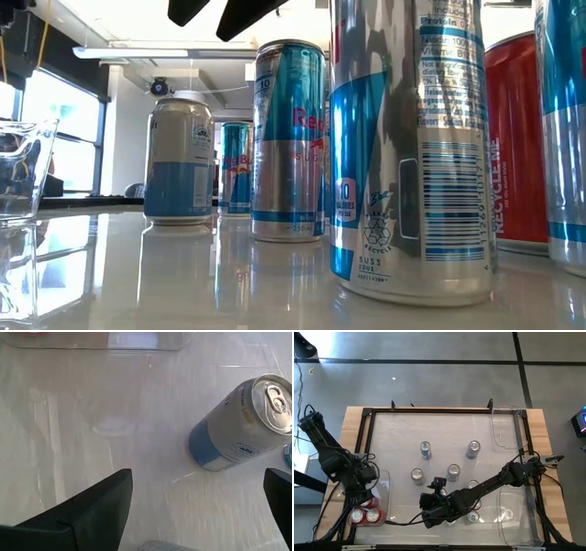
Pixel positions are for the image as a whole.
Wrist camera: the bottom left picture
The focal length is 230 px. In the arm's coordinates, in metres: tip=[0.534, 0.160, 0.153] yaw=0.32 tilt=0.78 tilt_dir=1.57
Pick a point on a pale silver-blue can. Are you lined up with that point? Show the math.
Pale silver-blue can: at (247, 422)
Spot straight below the gripper: (145, 505)
Gap right in the picture ≈ 0.057 m
Gap up in the picture ≈ 0.054 m
Picture right, in the arm's axes = (cos(yaw), sin(yaw)) = (cos(0.32), sin(0.32)) = (0.949, 0.315)
Picture up, in the arm's axes = (-sin(yaw), cos(yaw)) = (-0.315, 0.949)
Move = gap right * picture right + gap up * picture up = 0.057 * (0.949, 0.315) + 0.054 * (-0.315, 0.949) = (0.037, 0.069) m
Target = tip + move = (0.534, 0.160) + (0.037, 0.069) = (0.571, 0.229) m
Length of the move = sqrt(0.037^2 + 0.069^2) = 0.078 m
Lined up (within 0.02 m)? 0.078 >= 0.02, so no
